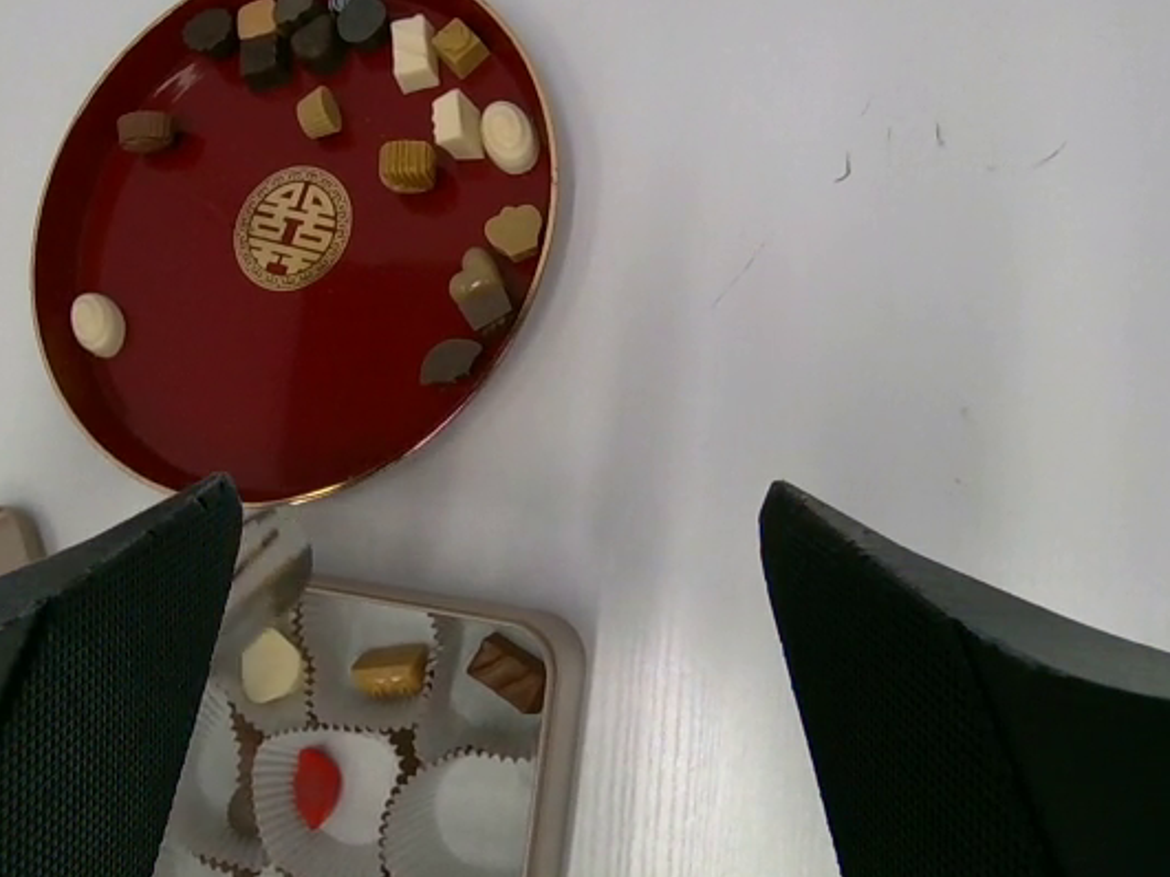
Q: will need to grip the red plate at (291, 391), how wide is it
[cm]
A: ~29.8 centimeters
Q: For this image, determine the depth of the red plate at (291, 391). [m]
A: ~0.439 meters
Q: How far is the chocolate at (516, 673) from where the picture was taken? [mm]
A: ~369 millimeters
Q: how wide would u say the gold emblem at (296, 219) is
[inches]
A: ~2.7 inches
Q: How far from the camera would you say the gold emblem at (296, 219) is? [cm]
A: ~46.0 centimeters
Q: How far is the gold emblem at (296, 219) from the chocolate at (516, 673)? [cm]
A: ~26.0 centimeters
